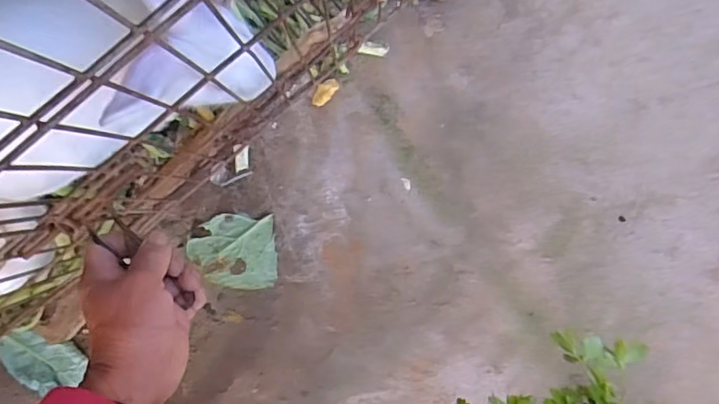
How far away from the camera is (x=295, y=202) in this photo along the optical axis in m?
0.680

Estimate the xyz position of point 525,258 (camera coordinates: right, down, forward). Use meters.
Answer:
(0.206, 0.069, 0.666)

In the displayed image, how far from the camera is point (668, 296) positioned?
65.3cm

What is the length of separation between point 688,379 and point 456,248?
0.326 metres

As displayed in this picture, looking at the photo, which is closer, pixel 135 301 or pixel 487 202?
pixel 135 301

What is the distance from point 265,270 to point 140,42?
466 mm

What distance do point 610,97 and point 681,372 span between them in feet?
1.144

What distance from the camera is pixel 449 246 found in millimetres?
670

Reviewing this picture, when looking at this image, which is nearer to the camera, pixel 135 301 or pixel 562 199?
pixel 135 301

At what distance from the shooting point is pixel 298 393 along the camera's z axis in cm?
68.9

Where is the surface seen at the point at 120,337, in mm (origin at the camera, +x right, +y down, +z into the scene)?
(-143, 81, 322)

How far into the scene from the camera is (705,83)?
62.2 cm

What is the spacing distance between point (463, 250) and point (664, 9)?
0.363 meters

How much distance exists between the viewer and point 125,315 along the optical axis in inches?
12.94

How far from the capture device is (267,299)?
69.1 centimetres

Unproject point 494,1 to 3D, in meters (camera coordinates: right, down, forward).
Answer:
(0.162, -0.240, 0.644)

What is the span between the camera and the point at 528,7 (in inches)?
25.23

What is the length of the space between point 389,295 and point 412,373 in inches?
4.16

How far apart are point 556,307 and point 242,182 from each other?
42.1cm

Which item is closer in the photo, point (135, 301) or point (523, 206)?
point (135, 301)

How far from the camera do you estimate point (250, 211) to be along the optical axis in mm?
680
